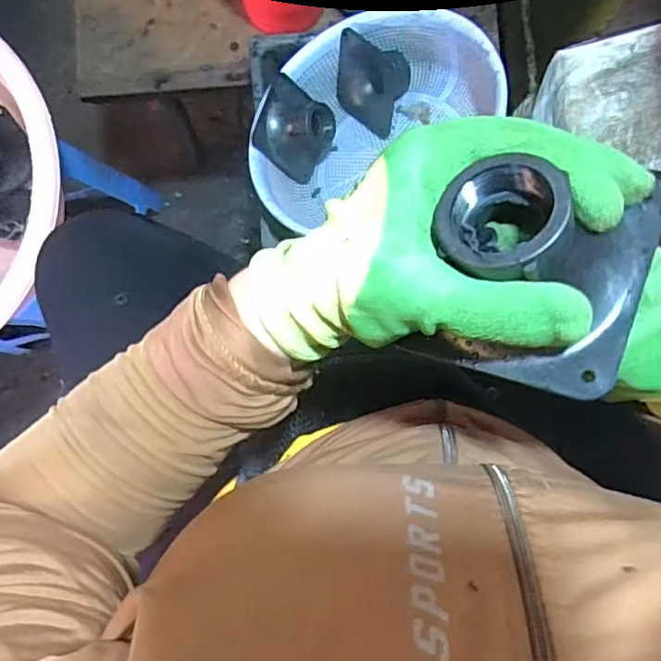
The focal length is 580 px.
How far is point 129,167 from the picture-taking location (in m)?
1.126

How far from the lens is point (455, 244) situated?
0.661ft

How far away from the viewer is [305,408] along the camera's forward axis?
398 mm

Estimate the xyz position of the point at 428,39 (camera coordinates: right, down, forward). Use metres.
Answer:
(0.105, -0.314, 0.624)

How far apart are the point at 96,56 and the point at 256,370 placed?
632 mm

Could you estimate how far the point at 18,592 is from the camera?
215mm

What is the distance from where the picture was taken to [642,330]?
0.215 metres

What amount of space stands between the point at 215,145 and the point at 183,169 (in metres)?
0.081

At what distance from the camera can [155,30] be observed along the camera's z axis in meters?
0.742

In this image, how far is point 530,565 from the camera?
0.620 feet

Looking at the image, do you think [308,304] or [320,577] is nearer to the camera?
[320,577]

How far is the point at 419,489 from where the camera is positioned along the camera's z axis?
21.8 cm

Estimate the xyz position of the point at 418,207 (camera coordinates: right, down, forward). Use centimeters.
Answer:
(3.3, -4.6, 21.5)

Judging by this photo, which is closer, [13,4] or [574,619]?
[574,619]

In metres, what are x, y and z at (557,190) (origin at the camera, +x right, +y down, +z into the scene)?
(0.075, -0.046, 0.192)

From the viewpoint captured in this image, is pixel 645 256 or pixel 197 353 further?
pixel 197 353

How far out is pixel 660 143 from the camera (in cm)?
76.5

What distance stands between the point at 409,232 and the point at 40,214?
51.0cm

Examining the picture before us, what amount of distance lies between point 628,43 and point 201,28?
1.895 ft

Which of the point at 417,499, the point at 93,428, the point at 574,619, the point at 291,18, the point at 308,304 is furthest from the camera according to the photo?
the point at 291,18

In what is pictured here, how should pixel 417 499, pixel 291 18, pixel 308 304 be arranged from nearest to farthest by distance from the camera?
pixel 417 499
pixel 308 304
pixel 291 18

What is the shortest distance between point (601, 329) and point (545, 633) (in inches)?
4.21

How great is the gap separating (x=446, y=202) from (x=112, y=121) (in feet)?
3.345
